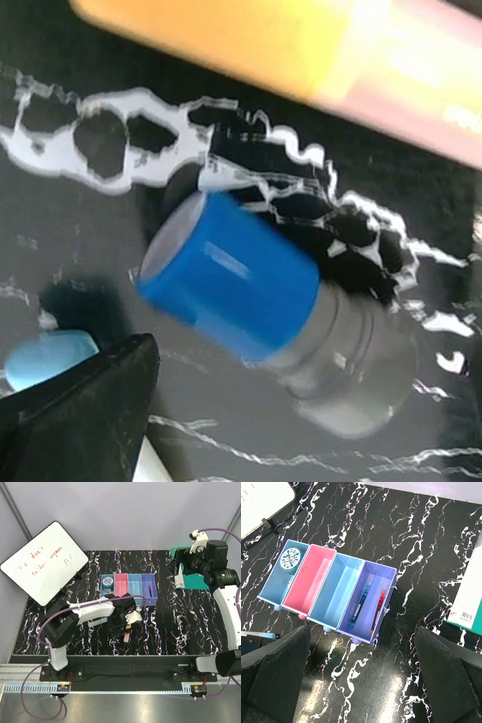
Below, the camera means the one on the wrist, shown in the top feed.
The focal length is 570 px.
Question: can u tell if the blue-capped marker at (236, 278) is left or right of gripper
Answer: left

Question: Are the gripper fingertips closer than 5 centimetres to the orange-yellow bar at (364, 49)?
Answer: no

